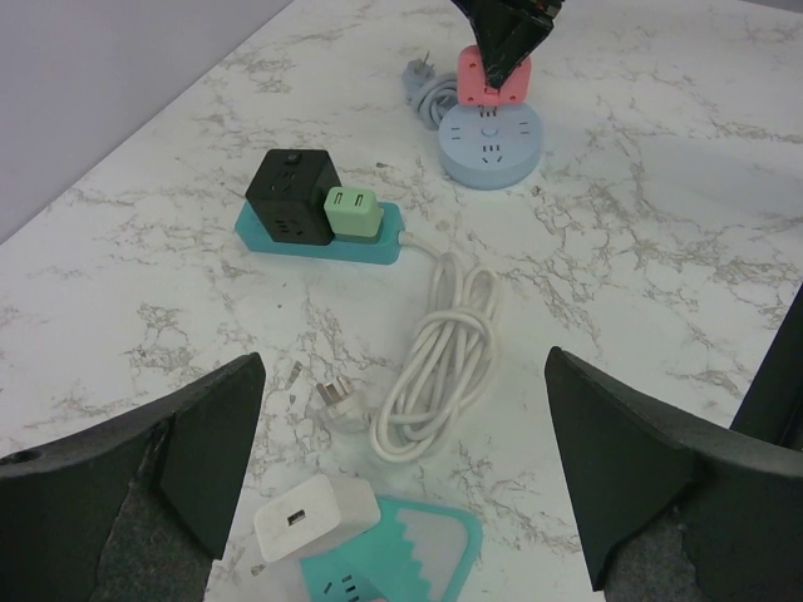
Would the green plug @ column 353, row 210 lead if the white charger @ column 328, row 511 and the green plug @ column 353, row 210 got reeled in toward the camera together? no
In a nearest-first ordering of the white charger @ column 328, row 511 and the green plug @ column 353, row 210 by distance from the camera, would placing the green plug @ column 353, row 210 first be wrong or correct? wrong
